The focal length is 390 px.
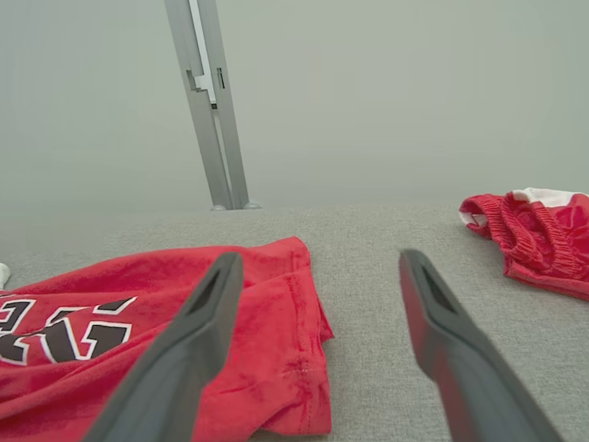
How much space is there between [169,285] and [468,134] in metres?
0.627

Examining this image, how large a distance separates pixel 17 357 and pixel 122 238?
0.702ft

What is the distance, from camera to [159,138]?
770 mm

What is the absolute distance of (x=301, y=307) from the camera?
246 millimetres

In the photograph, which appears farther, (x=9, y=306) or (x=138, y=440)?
(x=9, y=306)

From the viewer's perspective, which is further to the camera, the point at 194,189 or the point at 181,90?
the point at 194,189

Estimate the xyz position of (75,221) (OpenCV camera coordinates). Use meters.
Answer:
(-0.281, 0.001, 0.508)

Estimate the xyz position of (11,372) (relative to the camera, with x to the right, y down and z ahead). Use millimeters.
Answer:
(-164, 88, 225)

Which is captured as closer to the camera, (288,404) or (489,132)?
(288,404)

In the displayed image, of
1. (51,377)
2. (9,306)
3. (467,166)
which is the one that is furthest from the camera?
(467,166)

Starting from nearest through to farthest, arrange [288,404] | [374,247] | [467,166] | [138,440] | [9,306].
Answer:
1. [138,440]
2. [288,404]
3. [9,306]
4. [374,247]
5. [467,166]

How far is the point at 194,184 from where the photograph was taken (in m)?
0.811

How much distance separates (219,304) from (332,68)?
2.171 feet

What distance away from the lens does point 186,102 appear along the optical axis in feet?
2.406

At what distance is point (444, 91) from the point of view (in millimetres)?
684

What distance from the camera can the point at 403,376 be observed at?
0.240 m

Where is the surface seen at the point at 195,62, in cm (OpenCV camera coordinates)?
(-17.5, -27.9, 70.1)

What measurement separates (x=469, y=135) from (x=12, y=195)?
3.124ft

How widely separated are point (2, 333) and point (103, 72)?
585mm

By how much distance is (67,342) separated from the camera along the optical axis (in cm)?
25.2

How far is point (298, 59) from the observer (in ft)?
2.236

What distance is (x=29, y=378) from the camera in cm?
22.4

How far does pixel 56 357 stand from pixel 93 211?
0.691 meters
